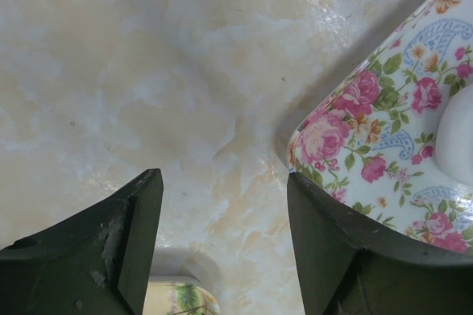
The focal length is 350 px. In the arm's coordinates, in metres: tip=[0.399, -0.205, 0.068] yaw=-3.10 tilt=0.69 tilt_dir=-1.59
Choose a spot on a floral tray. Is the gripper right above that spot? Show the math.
Floral tray: pixel (391, 127)
Going straight down, the gripper lands at: (217, 155)
Offset right in the picture ≈ 0.100 m
Offset up in the picture ≈ 0.016 m
Picture right, in the arm's axes = (cos(yaw), sin(yaw)) = (cos(-3.10), sin(-3.10)) = (-0.999, -0.042)
Picture up, in the arm's axes = (-sin(yaw), cos(yaw)) = (0.042, -0.999)
Move = offset right × picture right + offset up × picture up = 0.100 × (-0.999, -0.042) + 0.016 × (0.042, -0.999) = (-0.099, -0.020) m
Target = tip + move = (0.399, -0.205) + (-0.099, -0.020) = (0.300, -0.225) m
Length of the move = √((-0.099)² + (-0.020)²) = 0.101 m
Lined up (within 0.02 m)? 0.101 ≥ 0.02, so no
